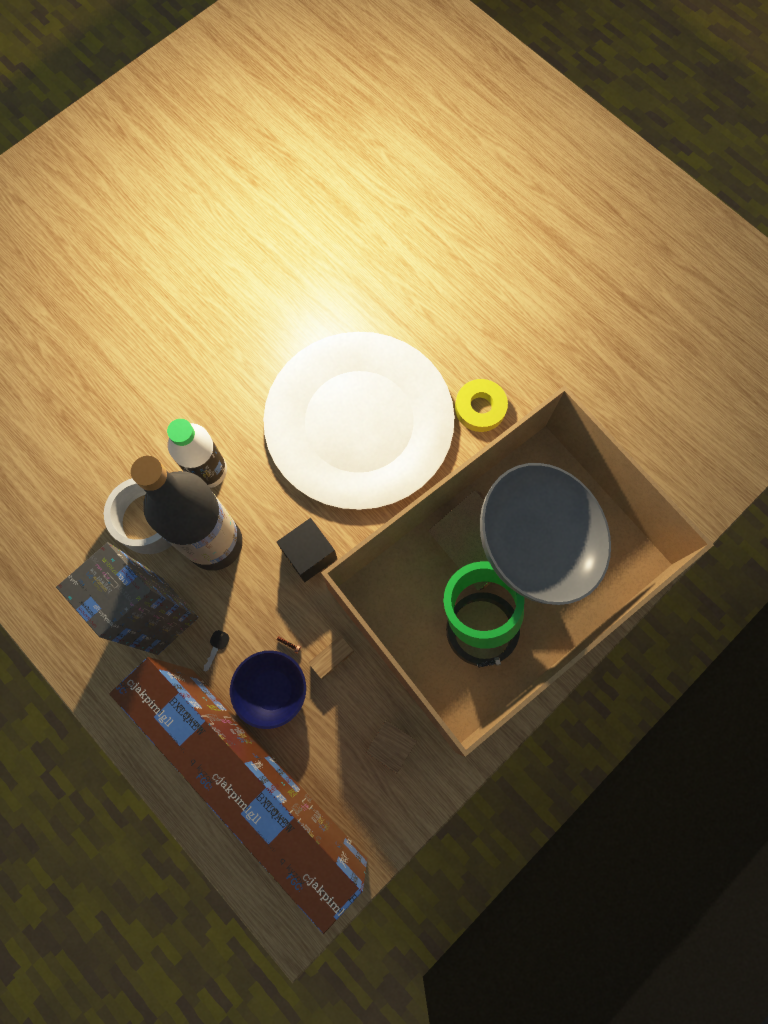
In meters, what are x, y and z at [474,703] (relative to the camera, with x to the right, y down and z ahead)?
(0.114, 0.241, 0.962)

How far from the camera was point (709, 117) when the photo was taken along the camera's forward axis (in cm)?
211.9

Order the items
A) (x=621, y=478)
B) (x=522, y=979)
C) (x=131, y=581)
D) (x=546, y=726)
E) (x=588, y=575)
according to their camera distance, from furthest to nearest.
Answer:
(x=546, y=726)
(x=522, y=979)
(x=621, y=478)
(x=588, y=575)
(x=131, y=581)

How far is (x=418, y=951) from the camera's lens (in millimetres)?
1567

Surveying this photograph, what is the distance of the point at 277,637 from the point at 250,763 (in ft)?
0.71

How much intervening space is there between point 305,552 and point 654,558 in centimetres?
45.9

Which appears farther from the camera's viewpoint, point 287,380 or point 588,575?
point 287,380

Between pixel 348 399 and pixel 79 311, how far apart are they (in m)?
0.42

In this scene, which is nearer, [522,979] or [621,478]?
[621,478]

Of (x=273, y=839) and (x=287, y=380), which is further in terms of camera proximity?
(x=287, y=380)

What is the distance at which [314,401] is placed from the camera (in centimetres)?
107.1

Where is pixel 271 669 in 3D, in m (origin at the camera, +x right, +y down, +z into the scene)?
(-0.143, 0.200, 0.971)

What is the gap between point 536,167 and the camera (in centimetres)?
117.9

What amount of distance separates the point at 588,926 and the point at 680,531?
612mm

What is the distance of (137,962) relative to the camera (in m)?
1.56

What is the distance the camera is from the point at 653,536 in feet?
3.28

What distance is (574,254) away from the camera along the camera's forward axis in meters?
1.14

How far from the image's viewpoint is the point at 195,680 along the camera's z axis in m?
0.93

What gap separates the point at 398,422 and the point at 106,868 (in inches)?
47.07

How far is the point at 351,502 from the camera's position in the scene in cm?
102.0

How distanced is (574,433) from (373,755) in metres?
0.48

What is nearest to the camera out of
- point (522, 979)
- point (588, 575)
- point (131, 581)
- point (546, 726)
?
point (131, 581)

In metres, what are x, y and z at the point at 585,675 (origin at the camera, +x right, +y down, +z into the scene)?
(0.256, 0.208, 0.973)
